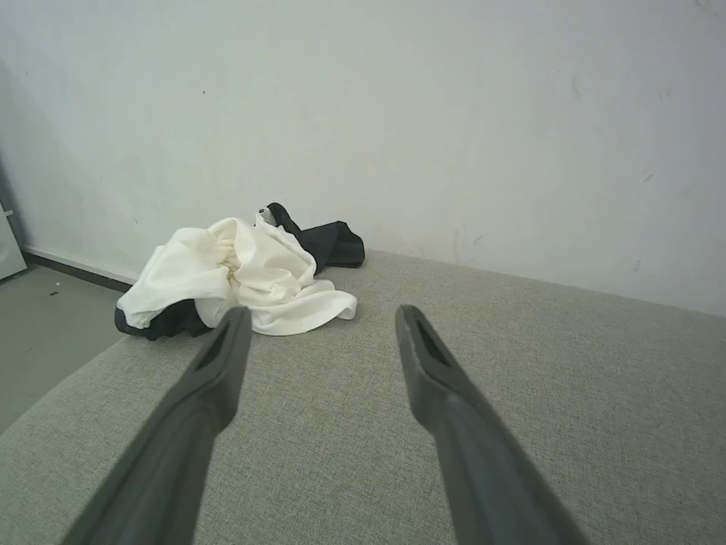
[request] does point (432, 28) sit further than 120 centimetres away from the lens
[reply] no
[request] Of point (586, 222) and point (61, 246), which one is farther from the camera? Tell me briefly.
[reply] Looks like point (61, 246).
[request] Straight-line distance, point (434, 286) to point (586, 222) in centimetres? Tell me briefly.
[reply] Estimated: 29.7 centimetres.
